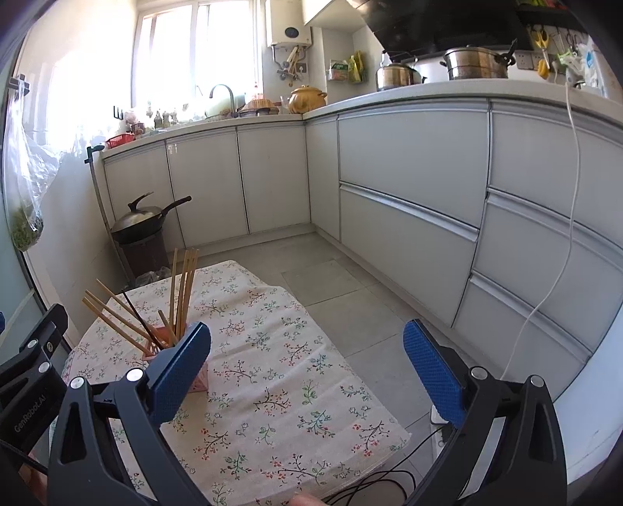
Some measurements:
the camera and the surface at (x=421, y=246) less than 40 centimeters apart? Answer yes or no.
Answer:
No
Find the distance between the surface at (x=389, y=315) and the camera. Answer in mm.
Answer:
~845 millimeters
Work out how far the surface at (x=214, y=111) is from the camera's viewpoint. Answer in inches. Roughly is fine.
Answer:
~53 inches
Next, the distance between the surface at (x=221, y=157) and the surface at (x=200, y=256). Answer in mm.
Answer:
~605 millimeters
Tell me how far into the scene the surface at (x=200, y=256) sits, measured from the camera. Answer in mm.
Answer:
~1377 millimeters
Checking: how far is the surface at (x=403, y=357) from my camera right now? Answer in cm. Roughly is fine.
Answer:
~66 centimeters
